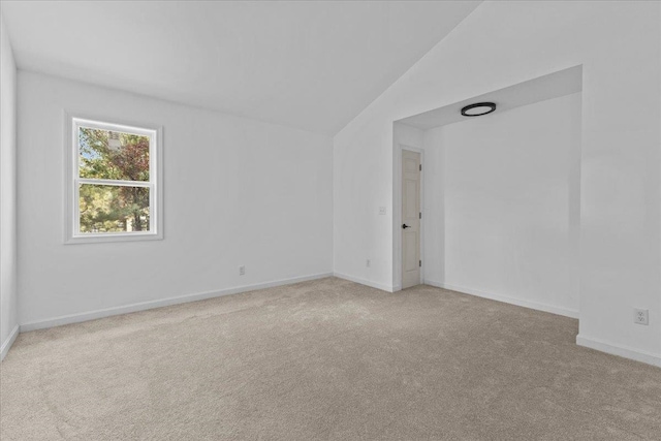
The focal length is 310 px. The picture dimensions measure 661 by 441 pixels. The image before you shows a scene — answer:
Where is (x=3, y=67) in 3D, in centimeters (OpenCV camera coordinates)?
(-262, -122, 251)

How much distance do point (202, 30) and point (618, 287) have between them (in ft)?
14.4

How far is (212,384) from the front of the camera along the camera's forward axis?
2139 mm

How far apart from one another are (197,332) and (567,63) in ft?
14.1

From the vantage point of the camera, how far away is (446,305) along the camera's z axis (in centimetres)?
394

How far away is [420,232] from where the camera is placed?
16.5 feet

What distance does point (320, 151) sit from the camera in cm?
548

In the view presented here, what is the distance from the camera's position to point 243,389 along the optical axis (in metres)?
2.08

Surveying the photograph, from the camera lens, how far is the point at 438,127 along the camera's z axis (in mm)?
4789

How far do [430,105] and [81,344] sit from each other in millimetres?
4517

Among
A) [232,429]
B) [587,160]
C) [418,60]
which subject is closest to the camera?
[232,429]

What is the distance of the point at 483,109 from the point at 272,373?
3720mm

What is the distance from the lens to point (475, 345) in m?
2.75

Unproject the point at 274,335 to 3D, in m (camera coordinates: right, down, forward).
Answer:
(-0.54, 1.10, 3.01)

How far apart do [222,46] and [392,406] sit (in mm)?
3609

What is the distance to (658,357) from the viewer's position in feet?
7.86

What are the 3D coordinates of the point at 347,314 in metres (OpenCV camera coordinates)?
(0.20, 1.08, 3.62)

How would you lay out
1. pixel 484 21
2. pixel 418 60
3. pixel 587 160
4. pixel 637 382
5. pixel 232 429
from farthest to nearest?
1. pixel 418 60
2. pixel 484 21
3. pixel 587 160
4. pixel 637 382
5. pixel 232 429

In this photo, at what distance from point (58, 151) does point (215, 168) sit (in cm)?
162

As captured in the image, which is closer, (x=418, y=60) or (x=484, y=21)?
(x=484, y=21)

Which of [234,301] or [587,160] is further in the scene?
[234,301]

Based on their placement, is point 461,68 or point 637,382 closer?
point 637,382

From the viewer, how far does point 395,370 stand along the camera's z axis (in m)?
2.32
